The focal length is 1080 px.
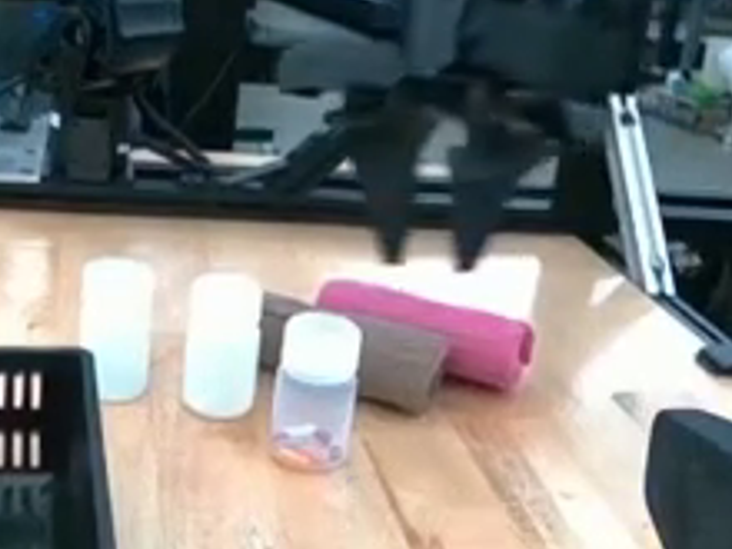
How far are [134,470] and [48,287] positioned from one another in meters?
0.20

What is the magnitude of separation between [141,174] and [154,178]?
10 mm

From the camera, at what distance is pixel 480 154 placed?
58.0cm

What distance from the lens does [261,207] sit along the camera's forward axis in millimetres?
770

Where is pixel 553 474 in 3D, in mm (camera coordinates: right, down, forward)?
(79, 87, 491)

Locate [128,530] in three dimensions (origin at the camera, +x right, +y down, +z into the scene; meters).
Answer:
(-0.091, 0.097, 0.402)

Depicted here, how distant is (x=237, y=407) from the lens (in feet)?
1.62

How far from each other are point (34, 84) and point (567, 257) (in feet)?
1.30

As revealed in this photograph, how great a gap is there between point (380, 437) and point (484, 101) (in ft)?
0.58

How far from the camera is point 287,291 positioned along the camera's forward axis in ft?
2.13

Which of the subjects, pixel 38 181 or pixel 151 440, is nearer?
pixel 151 440

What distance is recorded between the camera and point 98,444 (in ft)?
1.17

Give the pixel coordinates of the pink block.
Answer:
(447, 321)

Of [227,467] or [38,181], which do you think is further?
[38,181]

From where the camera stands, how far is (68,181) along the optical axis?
73.9cm

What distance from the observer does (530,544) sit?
437mm

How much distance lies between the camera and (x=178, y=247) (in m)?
0.69

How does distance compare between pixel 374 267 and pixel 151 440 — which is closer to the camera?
pixel 151 440
